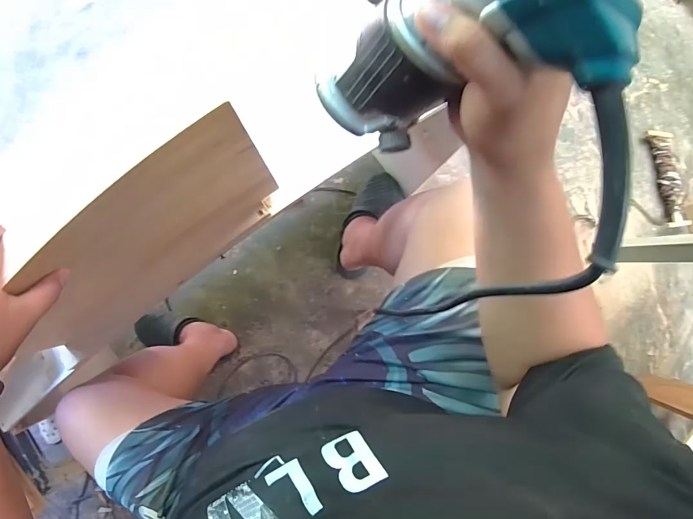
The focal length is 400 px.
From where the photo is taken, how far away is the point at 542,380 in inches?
10.45

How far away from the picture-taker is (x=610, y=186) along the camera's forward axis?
0.13 m

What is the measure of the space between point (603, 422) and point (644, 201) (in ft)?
4.19

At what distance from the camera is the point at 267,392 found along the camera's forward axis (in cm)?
49.6

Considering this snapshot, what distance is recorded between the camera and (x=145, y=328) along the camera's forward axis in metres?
0.92

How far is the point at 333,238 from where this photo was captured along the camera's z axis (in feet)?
3.36

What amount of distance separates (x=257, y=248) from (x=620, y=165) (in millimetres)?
945

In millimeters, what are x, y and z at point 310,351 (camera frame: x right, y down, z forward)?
(-91, 237, 1010)

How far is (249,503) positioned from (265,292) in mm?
802

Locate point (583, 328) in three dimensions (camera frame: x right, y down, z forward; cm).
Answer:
(18.9, 4.8, 27.2)

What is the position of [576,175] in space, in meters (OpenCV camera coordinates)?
(0.710, -0.272, 1.063)

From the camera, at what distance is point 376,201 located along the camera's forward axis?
95.1 centimetres

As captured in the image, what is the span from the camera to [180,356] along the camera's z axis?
28.99 inches

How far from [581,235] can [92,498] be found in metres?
1.79

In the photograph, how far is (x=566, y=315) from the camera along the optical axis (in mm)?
268

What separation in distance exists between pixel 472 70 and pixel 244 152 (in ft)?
0.72

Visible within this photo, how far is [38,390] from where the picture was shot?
0.48 meters

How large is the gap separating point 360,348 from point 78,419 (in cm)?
44.5
